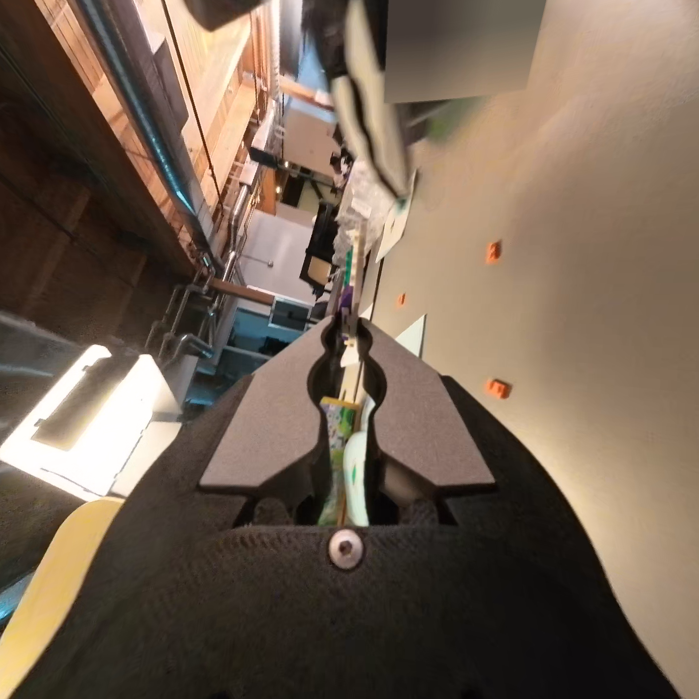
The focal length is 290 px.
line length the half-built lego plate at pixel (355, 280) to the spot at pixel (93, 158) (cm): 382.2
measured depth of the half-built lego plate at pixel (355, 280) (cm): 12.3
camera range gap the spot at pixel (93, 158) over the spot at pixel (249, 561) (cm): 259.9
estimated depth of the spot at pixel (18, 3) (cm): 168.2
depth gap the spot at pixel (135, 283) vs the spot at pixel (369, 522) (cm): 356.4
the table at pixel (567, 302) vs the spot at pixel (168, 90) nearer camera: table at pixel (567, 302)
